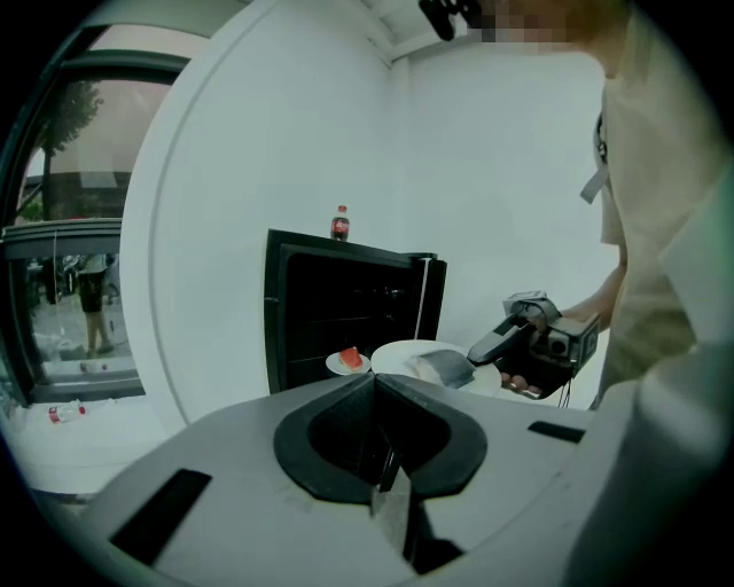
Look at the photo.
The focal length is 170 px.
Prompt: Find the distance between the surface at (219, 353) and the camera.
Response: about 44.6 centimeters

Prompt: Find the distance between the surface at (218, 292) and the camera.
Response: about 43.7 centimeters

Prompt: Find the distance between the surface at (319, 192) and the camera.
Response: about 64.4 centimeters

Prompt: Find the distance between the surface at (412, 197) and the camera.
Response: about 82.4 centimeters

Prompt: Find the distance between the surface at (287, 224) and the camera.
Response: about 57.9 centimeters

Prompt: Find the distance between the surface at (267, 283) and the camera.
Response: about 24.1 centimeters

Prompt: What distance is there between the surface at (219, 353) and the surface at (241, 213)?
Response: about 46.0 centimeters

